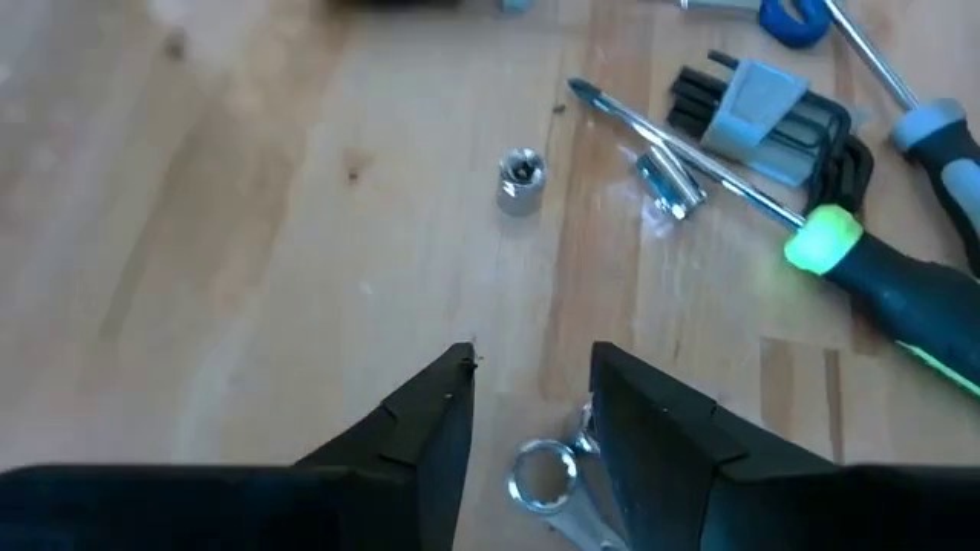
How far is the small socket at (522, 163) away from the grey-handled screwdriver at (930, 135) in cm?
15 centimeters

